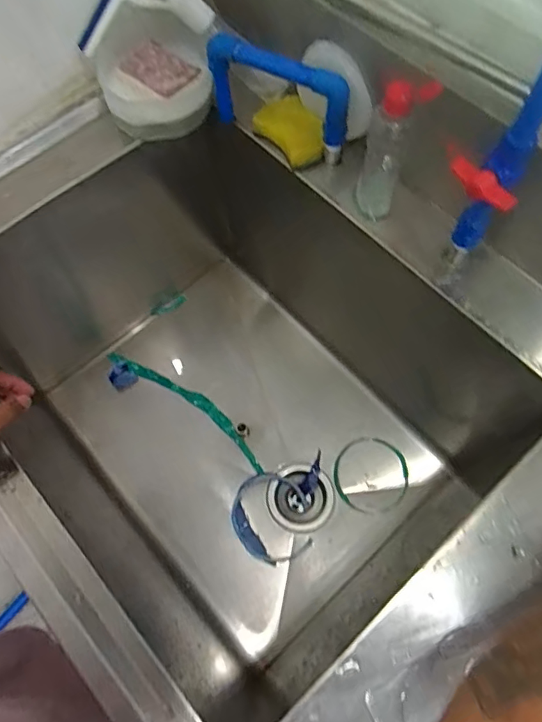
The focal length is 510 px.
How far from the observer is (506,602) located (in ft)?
1.480

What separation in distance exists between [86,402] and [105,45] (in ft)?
1.960

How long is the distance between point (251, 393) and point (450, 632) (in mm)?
629

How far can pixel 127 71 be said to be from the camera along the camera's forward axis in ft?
2.114

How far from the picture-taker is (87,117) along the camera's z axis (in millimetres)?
684

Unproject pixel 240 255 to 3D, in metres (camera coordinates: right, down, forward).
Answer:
(-0.065, -0.223, 1.066)

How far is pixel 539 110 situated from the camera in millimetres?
394

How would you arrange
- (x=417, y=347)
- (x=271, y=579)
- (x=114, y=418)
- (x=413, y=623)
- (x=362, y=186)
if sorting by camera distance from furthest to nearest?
1. (x=417, y=347)
2. (x=114, y=418)
3. (x=271, y=579)
4. (x=362, y=186)
5. (x=413, y=623)

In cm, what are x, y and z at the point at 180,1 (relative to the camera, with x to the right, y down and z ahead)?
(-10.7, -42.5, 59.7)

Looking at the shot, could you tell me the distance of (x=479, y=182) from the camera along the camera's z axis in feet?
1.460

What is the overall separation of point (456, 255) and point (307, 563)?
21.10 inches

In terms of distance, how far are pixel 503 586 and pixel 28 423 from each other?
1.903ft

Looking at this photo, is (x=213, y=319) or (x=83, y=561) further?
(x=213, y=319)

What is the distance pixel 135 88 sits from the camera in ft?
2.060

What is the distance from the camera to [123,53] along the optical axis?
0.653 m

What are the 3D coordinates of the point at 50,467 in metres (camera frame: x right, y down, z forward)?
(-0.265, 0.128, 0.607)

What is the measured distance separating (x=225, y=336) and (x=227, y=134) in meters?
0.381

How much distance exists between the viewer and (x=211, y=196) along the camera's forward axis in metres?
0.937

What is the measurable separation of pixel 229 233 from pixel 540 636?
0.848m

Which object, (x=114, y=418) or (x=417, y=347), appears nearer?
(x=114, y=418)

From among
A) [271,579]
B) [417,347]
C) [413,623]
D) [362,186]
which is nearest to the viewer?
[413,623]

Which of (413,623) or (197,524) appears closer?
(413,623)

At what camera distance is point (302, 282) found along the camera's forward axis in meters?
1.122
